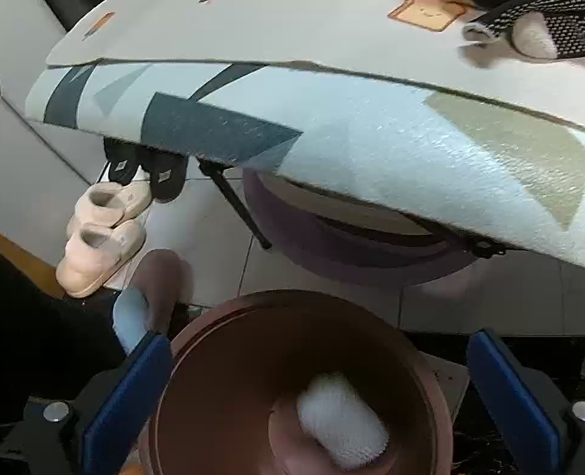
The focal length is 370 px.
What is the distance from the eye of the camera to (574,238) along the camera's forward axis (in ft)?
0.385

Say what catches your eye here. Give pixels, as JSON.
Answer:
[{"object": "white foam wad", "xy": [342, 428]}]

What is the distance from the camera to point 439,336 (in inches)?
22.16

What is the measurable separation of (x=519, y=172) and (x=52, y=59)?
47.6cm

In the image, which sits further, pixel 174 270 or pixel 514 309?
pixel 174 270

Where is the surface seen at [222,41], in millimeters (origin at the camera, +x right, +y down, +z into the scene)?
(-50, -134, 227)

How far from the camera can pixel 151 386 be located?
97 mm

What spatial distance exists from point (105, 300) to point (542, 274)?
907 mm

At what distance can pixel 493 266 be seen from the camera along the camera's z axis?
1.907 ft

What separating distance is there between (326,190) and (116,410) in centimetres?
13.0

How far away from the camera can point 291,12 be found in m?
0.223

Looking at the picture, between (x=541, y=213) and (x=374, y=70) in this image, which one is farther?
(x=374, y=70)

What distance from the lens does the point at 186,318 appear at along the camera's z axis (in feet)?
2.323

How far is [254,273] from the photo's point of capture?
707mm

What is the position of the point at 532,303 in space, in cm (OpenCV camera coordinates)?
(41.0, 11.7, 53.3)

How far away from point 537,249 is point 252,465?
41.8 cm

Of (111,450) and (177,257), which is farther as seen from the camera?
(177,257)

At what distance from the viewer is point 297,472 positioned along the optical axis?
43.5 centimetres
